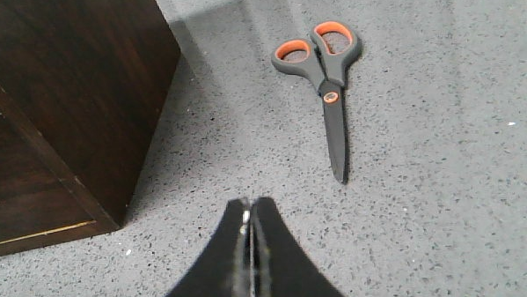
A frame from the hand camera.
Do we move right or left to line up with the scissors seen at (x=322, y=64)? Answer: right
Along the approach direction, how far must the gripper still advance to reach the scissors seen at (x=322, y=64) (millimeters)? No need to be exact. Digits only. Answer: 272
